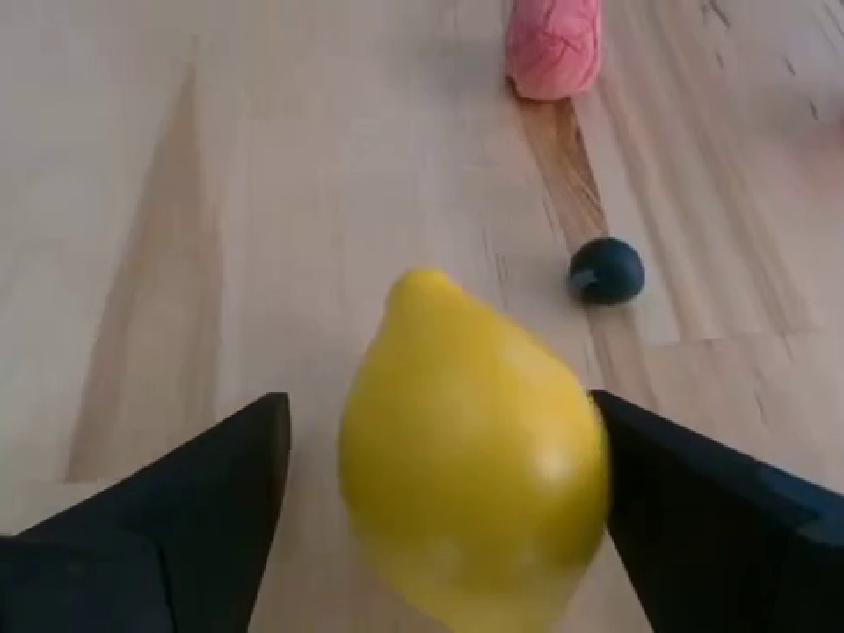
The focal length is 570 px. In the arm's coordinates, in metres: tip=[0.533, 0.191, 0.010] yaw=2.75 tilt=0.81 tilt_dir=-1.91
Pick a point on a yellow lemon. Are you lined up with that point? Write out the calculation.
Yellow lemon: pixel (468, 466)
Spot straight below the gripper: (445, 416)
Error right in the image ~ 0.001 m
Error up in the image ~ -0.016 m
Image right, in the arm's axes = (cos(yaw), sin(yaw)) = (cos(2.75), sin(2.75)) = (-0.924, 0.382)
Image up, in the arm's axes = (-sin(yaw), cos(yaw)) = (-0.382, -0.924)
Move = error right * image right + error up * image up = 0.001 * (-0.924, 0.382) + (-0.016) * (-0.382, -0.924) = (0.005, 0.015) m
New position = tip + move = (0.533, 0.191) + (0.005, 0.015) = (0.538, 0.206) m
Distance to move = sqrt(0.005**2 + 0.015**2) = 0.016 m
Lined up (within 0.02 m)? 0.016 < 0.02, so yes
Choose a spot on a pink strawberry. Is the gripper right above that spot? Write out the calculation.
Pink strawberry: pixel (554, 44)
Spot straight below the gripper: (445, 416)
Error right in the image ~ 0.030 m
Error up in the image ~ 0.092 m
Image right, in the arm's axes = (cos(yaw), sin(yaw)) = (cos(2.75), sin(2.75)) = (-0.924, 0.382)
Image up, in the arm's axes = (-sin(yaw), cos(yaw)) = (-0.382, -0.924)
Move = error right * image right + error up * image up = 0.030 * (-0.924, 0.382) + 0.092 * (-0.382, -0.924) = (-0.063, -0.074) m
New position = tip + move = (0.533, 0.191) + (-0.063, -0.074) = (0.470, 0.117) m
Distance to move = sqrt((-0.063)**2 + (-0.074)**2) = 0.097 m
Lined up (within 0.02 m)? 0.097 >= 0.02, so no
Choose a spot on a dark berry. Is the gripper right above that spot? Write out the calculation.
Dark berry: pixel (607, 271)
Spot straight below the gripper: (445, 416)
Error right in the image ~ 0.036 m
Error up in the image ~ 0.032 m
Image right, in the arm's axes = (cos(yaw), sin(yaw)) = (cos(2.75), sin(2.75)) = (-0.924, 0.382)
Image up, in the arm's axes = (-sin(yaw), cos(yaw)) = (-0.382, -0.924)
Move = error right * image right + error up * image up = 0.036 * (-0.924, 0.382) + 0.032 * (-0.382, -0.924) = (-0.045, -0.016) m
New position = tip + move = (0.533, 0.191) + (-0.045, -0.016) = (0.488, 0.175) m
Distance to move = sqrt((-0.045)**2 + (-0.016)**2) = 0.048 m
Lined up (within 0.02 m)? 0.048 >= 0.02, so no
